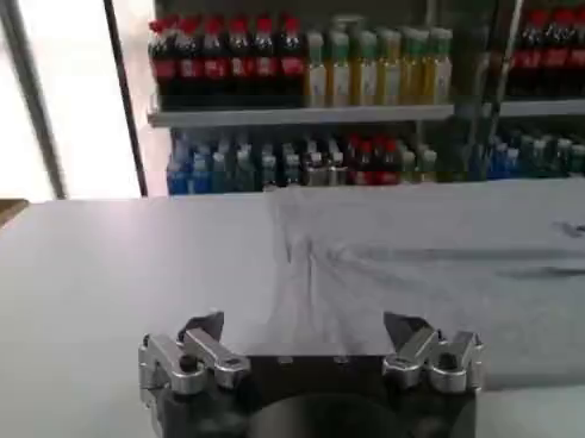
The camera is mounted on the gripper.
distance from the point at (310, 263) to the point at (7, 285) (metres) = 0.24
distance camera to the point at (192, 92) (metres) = 1.14
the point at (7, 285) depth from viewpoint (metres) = 0.29
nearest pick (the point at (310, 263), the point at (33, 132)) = point at (310, 263)
